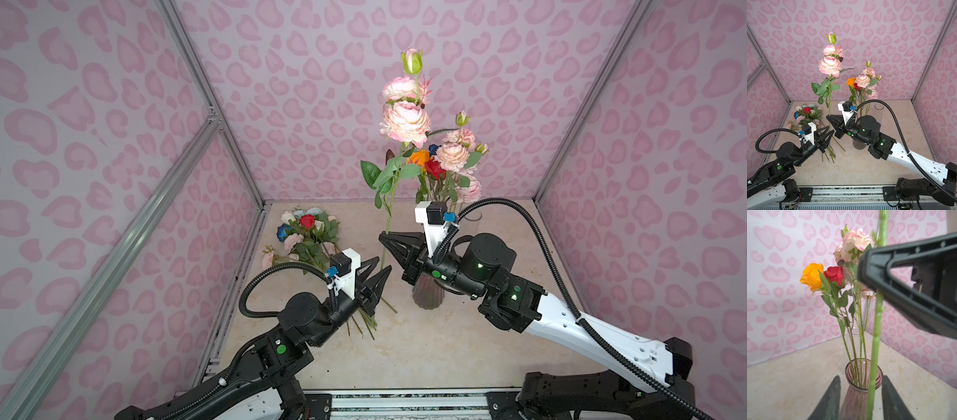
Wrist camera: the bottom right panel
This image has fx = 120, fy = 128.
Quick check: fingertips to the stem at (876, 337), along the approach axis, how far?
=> approximately 0.5 centimeters
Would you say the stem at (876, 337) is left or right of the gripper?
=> right
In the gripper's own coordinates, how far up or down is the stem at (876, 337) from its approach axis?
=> up by 3.8 centimeters
